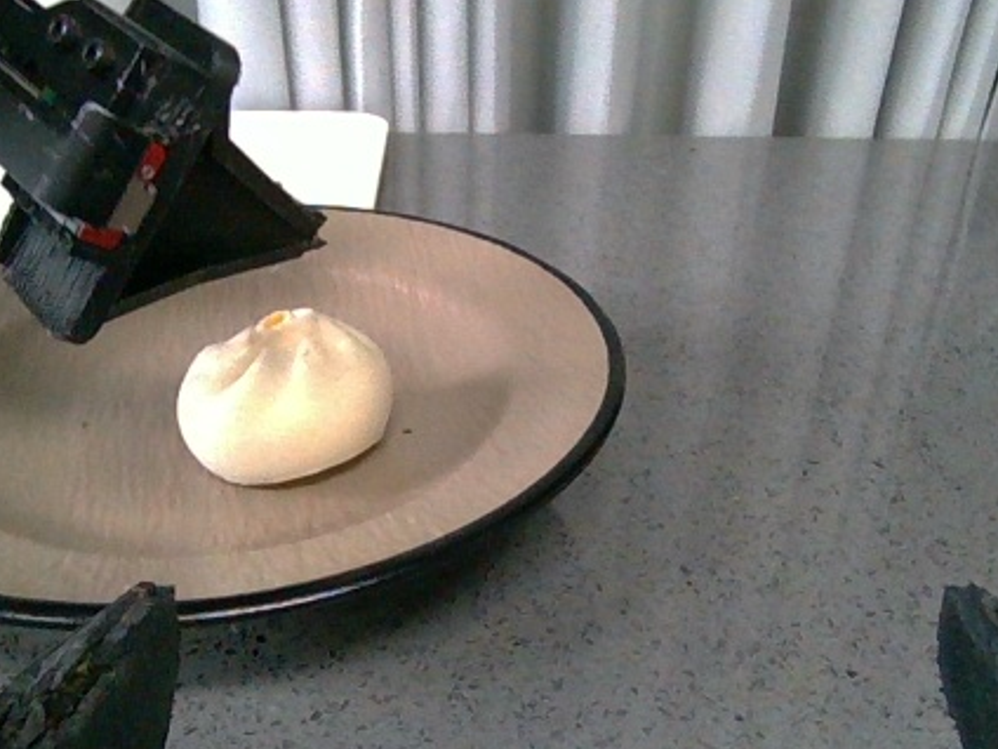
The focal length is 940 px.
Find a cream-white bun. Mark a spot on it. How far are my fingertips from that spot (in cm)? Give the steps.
Where the fingertips would meet: at (535, 613), depth ≈ 10.0 cm
Cream-white bun: at (285, 401), depth ≈ 23.8 cm
Ahead = object depth - fingertip depth = 23.8 - 10.0 = 13.8 cm
Right of the fingertips ≈ -5.2 cm
Down from the fingertips ≈ -2.3 cm
Straight-line distance = √(ahead² + right² + down²) = √(13.8² + (-5.2)² + (-2.3)²) = 14.9 cm
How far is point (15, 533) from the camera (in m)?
0.219
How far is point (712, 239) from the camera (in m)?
0.491
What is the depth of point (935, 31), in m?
0.631
